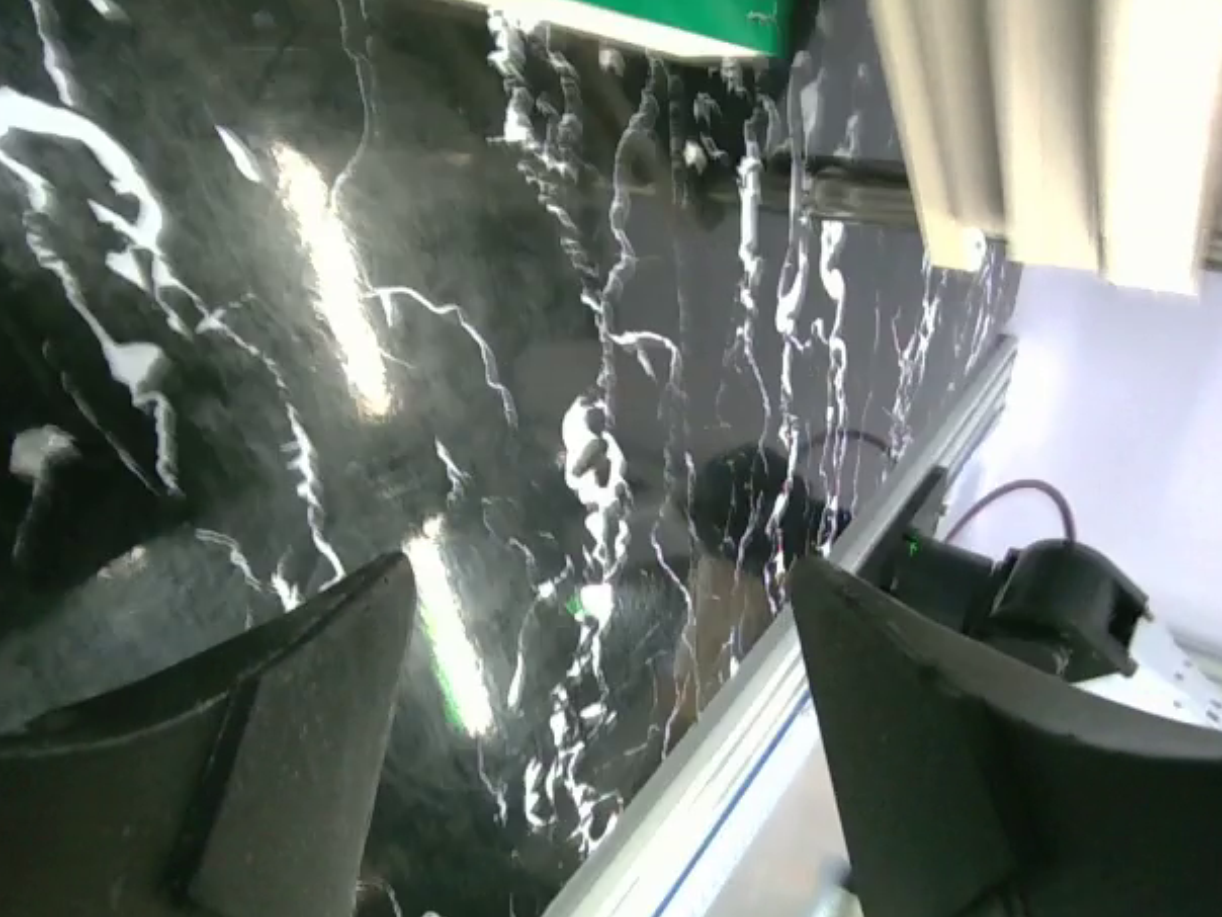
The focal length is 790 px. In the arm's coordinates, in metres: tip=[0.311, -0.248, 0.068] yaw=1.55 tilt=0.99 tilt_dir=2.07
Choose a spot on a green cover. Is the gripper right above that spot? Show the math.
Green cover: at (729, 9)
Going straight down, the gripper lands at: (394, 481)
Error right in the picture: about 0.087 m
Error up in the picture: about 0.101 m
Picture right, in the arm's axes = (cos(yaw), sin(yaw)) = (cos(1.55), sin(1.55)) = (0.021, 1.000)
Picture up, in the arm's axes = (-sin(yaw), cos(yaw)) = (-1.000, 0.021)
Move = error right * picture right + error up * picture up = 0.087 * (0.021, 1.000) + 0.101 * (-1.000, 0.021) = (-0.099, 0.089) m
New position = tip + move = (0.311, -0.248) + (-0.099, 0.089) = (0.212, -0.159) m
Distance to move = sqrt((-0.099)^2 + 0.089^2) = 0.133 m
Lined up (within 0.02 m)? 0.133 >= 0.02, so no
